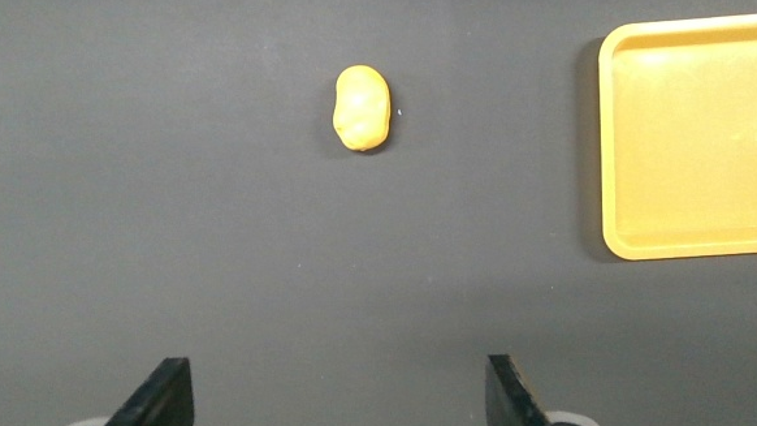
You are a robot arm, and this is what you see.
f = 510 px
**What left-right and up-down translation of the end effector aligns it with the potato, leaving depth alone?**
0 millimetres to the right; 126 millimetres up

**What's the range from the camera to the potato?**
552 millimetres

